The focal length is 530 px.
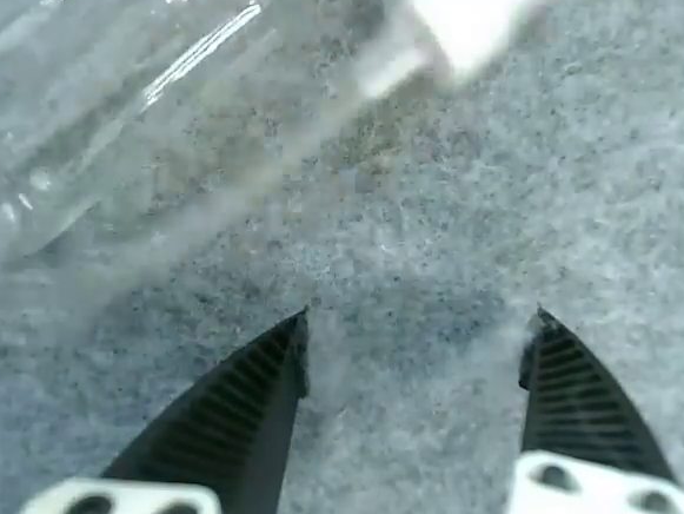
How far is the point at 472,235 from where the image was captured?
13.0 centimetres

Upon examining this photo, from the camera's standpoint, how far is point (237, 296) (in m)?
0.13

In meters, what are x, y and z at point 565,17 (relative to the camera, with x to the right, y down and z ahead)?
(0.054, -0.058, 0.129)

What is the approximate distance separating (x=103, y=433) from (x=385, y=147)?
0.330 ft

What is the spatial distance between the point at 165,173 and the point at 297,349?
5.7 centimetres

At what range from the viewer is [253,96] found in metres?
0.13

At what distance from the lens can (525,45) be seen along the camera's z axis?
0.13 meters

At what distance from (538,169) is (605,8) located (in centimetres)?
4.2

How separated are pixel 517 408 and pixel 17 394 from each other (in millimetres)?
125

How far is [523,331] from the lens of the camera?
5.06 inches

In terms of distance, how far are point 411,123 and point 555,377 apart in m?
0.07

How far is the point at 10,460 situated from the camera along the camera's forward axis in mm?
136

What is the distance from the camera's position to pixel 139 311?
0.14 meters

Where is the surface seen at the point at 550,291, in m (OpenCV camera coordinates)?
(0.050, 0.008, 0.128)

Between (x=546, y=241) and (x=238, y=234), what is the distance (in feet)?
0.25

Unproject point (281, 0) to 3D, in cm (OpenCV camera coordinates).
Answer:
(-1.5, -6.5, 13.3)

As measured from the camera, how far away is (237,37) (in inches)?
5.28

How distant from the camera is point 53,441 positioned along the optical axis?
136mm
